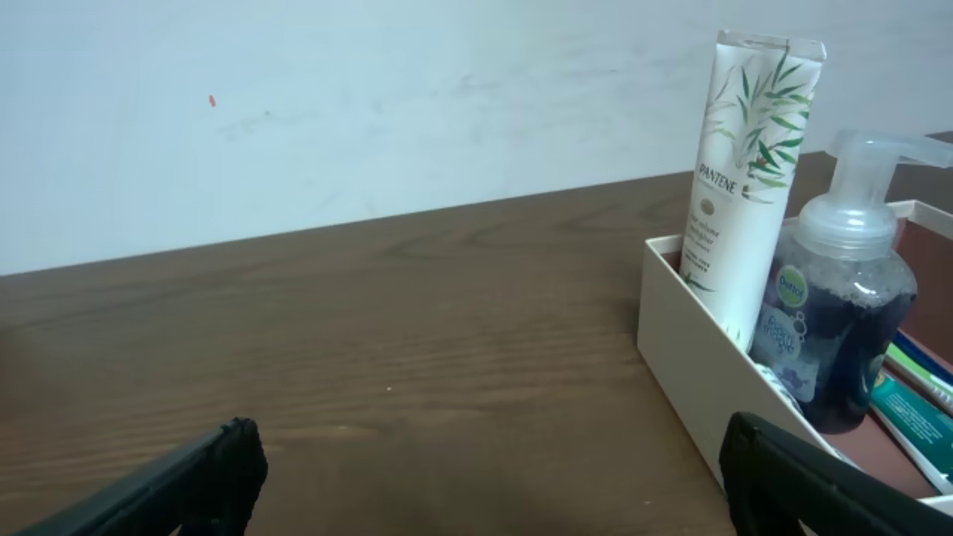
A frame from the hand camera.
how far is the hand from the tube at column 745, row 177 at the finger tips
Tell me briefly.
approx 21.0 centimeters
Lateral offset, tool tip to the pump bottle at column 834, row 311? Tell me briefly.
Best guess: 18.2 centimeters right.
Is the gripper going to be short of the pump bottle at column 834, row 311 even after moving 30 centimeters in the direction it points?
No.
